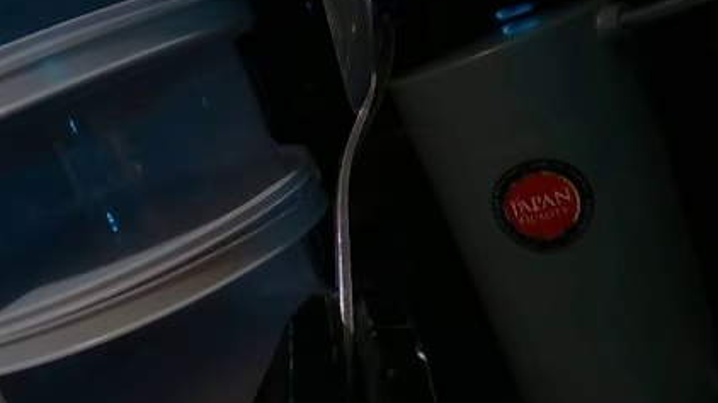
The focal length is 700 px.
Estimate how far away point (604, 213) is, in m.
0.331
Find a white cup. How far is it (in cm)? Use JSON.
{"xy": [558, 254], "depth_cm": 34.4}
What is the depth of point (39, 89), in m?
0.293
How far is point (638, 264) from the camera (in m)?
0.337
